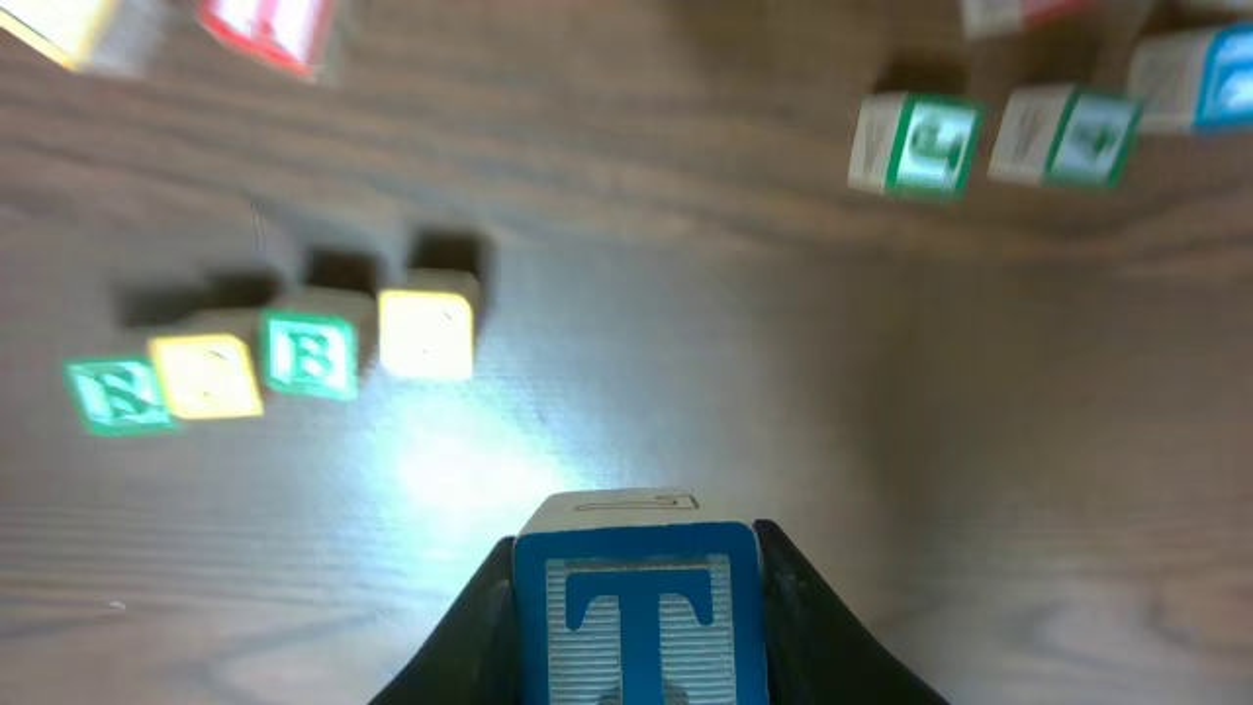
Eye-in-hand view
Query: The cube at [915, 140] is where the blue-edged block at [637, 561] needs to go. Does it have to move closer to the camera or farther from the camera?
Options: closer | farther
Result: farther
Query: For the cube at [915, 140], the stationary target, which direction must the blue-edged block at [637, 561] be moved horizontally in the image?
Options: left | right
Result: right
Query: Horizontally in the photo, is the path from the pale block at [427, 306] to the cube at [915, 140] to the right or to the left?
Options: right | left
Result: right
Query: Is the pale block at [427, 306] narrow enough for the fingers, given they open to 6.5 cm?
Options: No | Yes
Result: Yes
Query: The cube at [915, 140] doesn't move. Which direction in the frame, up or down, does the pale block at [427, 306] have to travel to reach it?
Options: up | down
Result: up
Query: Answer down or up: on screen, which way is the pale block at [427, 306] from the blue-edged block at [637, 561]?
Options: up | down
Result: up
